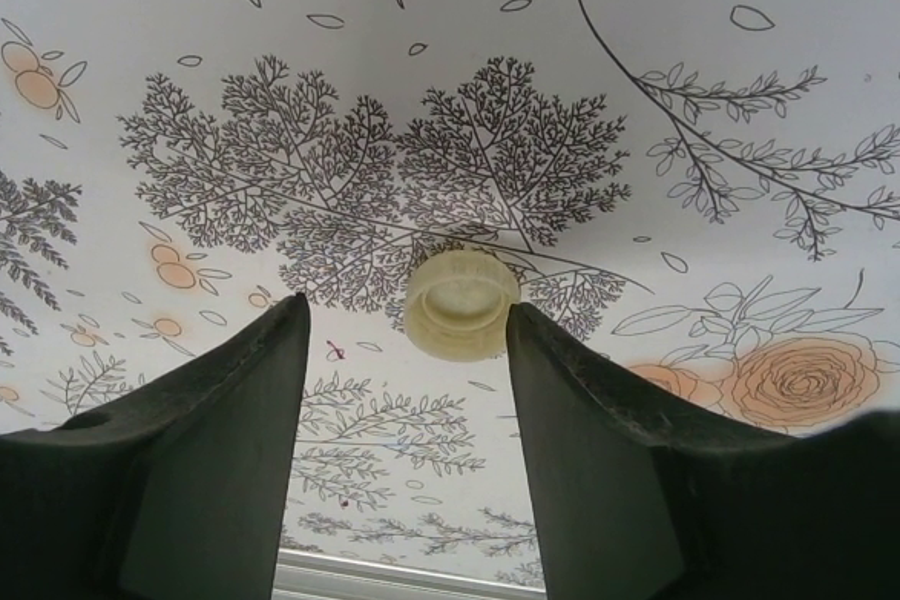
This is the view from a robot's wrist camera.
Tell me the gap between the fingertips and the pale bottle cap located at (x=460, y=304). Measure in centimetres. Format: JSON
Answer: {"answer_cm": 1.8}
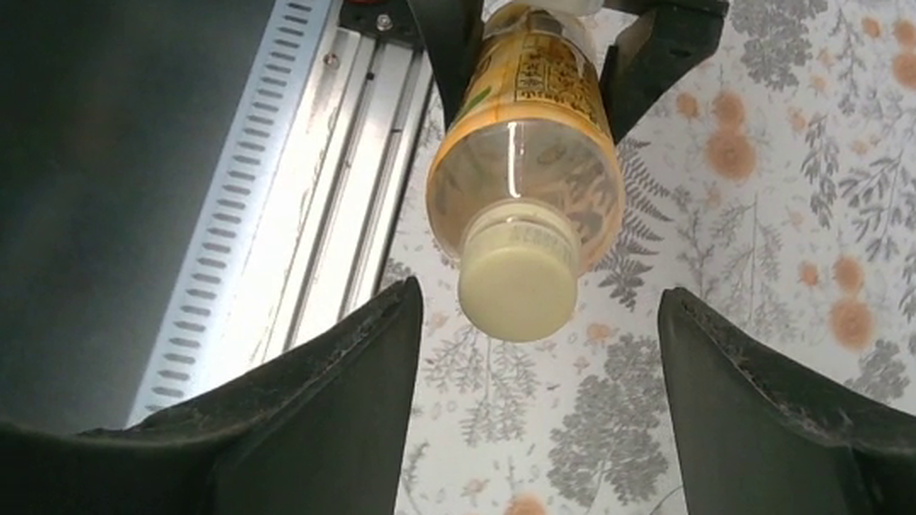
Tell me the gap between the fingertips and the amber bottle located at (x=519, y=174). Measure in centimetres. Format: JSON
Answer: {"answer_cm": 4.9}
